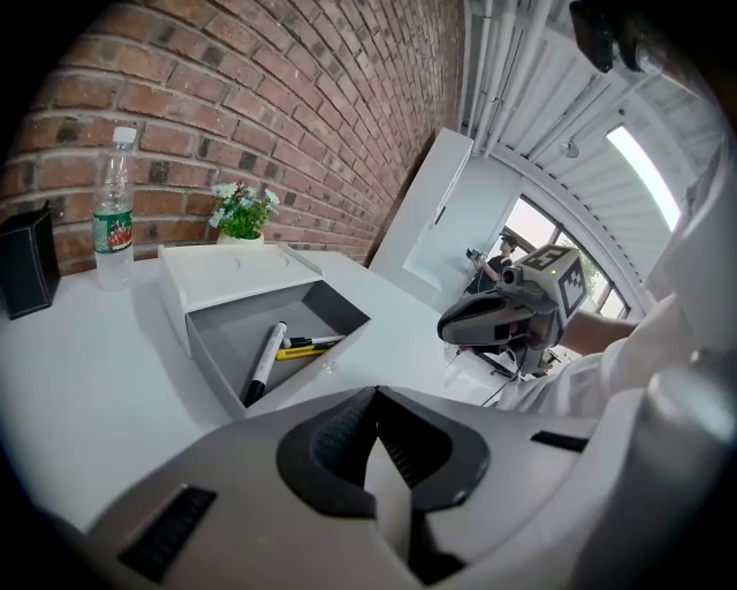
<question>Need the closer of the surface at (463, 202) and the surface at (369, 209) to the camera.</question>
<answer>surface at (369, 209)</answer>
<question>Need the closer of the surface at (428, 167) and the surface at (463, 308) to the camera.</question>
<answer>surface at (463, 308)</answer>
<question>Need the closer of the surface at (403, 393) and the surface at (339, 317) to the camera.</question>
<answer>surface at (403, 393)</answer>
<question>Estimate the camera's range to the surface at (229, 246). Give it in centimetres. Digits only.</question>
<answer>24.5</answer>
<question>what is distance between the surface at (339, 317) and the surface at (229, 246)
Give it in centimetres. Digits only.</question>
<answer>23.8</answer>
